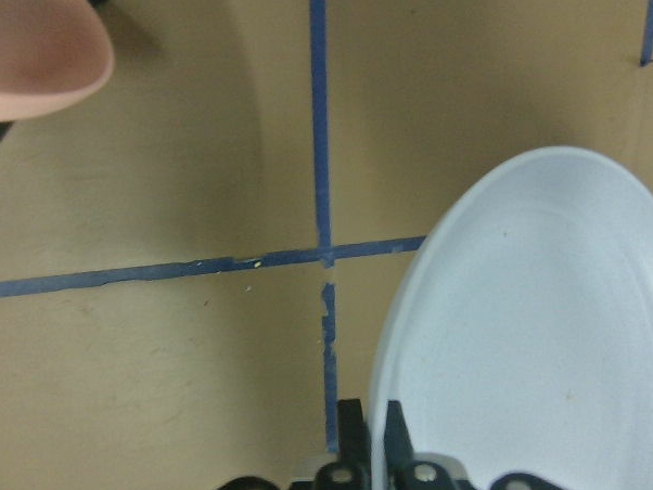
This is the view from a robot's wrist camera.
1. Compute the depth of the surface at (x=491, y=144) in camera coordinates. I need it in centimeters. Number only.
35.5
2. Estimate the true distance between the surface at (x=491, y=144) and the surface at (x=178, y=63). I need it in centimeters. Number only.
21.4
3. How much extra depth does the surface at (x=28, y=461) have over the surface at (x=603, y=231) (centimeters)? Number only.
12.8
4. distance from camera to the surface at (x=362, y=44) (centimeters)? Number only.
31.9
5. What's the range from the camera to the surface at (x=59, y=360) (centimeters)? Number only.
32.6
